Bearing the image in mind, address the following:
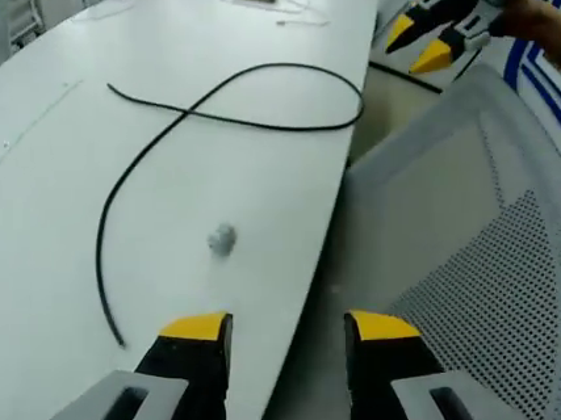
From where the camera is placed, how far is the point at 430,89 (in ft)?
6.794

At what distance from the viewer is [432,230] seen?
0.222 metres

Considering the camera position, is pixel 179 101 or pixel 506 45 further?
pixel 506 45

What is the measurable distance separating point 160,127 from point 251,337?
0.320 metres

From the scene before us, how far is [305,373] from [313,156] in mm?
279

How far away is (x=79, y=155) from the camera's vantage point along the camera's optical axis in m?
0.337

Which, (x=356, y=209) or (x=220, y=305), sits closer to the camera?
(x=220, y=305)

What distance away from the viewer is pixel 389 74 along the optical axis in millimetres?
2089

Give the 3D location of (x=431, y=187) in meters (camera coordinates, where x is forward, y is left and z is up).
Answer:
(0.235, -0.142, 0.020)

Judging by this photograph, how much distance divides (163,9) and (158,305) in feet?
2.973

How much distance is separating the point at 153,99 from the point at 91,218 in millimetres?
240

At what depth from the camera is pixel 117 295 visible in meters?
0.250

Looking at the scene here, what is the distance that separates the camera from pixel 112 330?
0.226 meters

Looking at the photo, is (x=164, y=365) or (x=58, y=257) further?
(x=58, y=257)

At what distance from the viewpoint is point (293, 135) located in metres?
0.404

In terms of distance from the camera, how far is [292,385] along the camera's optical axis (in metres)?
0.238

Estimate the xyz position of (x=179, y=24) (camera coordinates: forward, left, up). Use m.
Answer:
(0.609, 0.286, 0.507)
